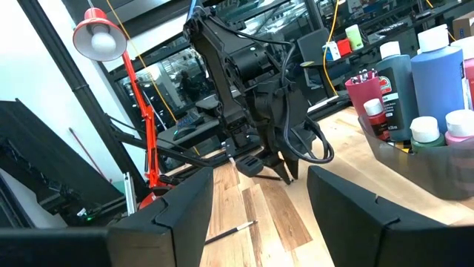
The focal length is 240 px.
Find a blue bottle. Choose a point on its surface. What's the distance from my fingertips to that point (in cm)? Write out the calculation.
Where the fingertips would meet: at (265, 174), depth ≈ 10.9 cm
Blue bottle: at (438, 64), depth ≈ 28.0 cm
Forward = object depth − fingertip depth = 28.0 − 10.9 = 17.1 cm
Right of the fingertips ≈ 22.0 cm
Down from the fingertips ≈ -10.0 cm
Distance = √(forward² + right² + down²) = √(17.1² + 22.0² + (-10.0)²) = 29.6 cm
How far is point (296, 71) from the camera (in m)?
3.495
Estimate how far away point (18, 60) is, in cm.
290.6
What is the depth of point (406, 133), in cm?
37.6
